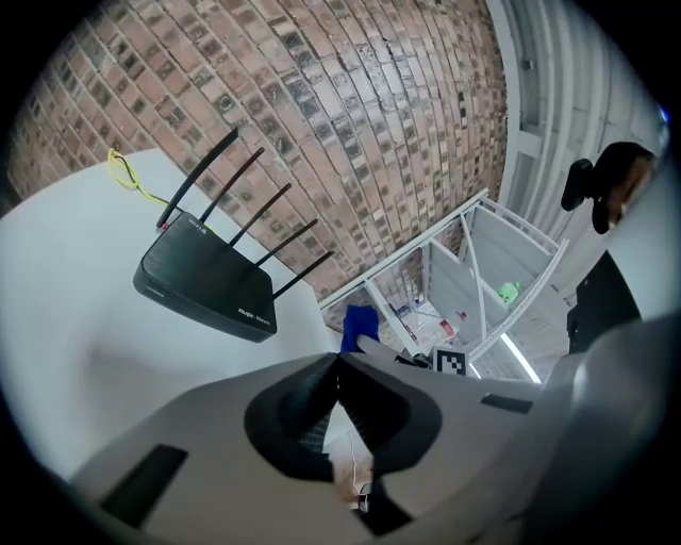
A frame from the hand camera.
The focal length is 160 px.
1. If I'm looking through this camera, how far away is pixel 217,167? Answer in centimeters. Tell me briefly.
Pixel 217,167 appears at a camera distance of 36.0 centimeters.
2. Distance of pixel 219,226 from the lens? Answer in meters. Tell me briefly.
Pixel 219,226 is at a depth of 0.397 meters.
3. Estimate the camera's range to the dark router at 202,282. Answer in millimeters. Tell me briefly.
The depth of the dark router at 202,282 is 205 millimeters.
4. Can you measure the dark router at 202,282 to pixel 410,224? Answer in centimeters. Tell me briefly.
The estimated distance from pixel 410,224 to the dark router at 202,282 is 90.1 centimeters.
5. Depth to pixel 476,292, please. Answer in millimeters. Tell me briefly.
In camera coordinates, pixel 476,292 has a depth of 690 millimeters.
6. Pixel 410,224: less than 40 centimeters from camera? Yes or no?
no
